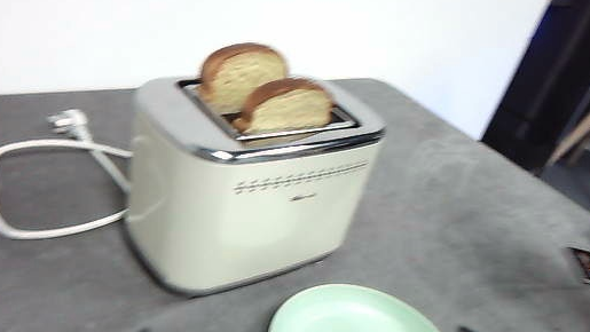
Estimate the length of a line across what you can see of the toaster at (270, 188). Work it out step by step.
True span: about 24.7 cm
Endpoints: (130, 185), (362, 190)
Span in the image = sqrt((362 - 130)^2 + (190 - 185)^2) = 232 px
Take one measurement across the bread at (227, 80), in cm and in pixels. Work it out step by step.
True span: about 8.8 cm
Endpoints: (203, 99), (271, 48)
Span in the image = sqrt((271 - 203)^2 + (99 - 48)^2) = 85 px
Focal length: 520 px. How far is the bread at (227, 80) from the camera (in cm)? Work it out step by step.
Distance from the camera = focal length * true span / span in the image = 520 * 8.8 / 85 = 53.8 cm
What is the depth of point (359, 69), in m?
1.215
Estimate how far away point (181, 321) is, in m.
0.518
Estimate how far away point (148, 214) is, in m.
0.515
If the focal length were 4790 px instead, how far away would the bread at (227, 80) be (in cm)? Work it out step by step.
Distance from the camera = focal length * true span / span in the image = 4790 * 8.8 / 85 = 495.9 cm
